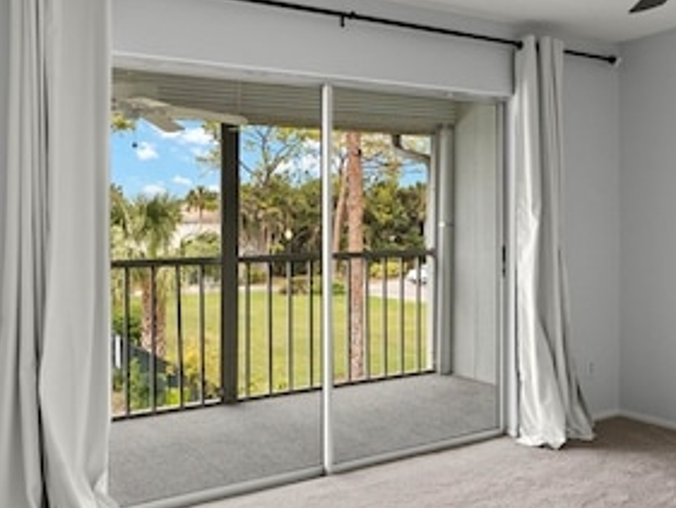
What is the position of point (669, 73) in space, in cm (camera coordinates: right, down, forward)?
(209, -114, 486)

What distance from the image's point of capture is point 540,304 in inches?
185

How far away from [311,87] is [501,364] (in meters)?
2.11

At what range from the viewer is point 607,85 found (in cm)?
517

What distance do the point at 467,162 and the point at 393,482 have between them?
6.33ft

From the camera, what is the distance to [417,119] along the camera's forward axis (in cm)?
450

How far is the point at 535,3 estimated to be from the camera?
4263mm

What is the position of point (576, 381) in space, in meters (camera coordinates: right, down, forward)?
(1.46, 0.77, 4.81)

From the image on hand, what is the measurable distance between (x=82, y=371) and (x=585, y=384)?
329 centimetres

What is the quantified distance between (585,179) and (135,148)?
117 inches

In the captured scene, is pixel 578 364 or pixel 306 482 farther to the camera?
pixel 578 364

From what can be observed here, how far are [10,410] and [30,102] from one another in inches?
47.6

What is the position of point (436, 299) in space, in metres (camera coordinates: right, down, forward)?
(0.59, 0.27, 4.68)

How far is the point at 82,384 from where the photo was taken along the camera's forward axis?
10.6ft

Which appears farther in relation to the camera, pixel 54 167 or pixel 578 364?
pixel 578 364

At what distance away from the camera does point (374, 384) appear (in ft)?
14.7

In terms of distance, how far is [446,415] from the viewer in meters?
4.73

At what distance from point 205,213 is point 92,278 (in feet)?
2.52

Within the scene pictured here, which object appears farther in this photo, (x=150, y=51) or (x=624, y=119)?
(x=624, y=119)

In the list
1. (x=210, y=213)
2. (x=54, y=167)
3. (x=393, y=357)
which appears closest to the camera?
(x=54, y=167)

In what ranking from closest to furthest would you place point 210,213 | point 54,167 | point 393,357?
point 54,167 < point 210,213 < point 393,357

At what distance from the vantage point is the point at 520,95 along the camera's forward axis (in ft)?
15.3

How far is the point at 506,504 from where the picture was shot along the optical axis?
3.72 metres
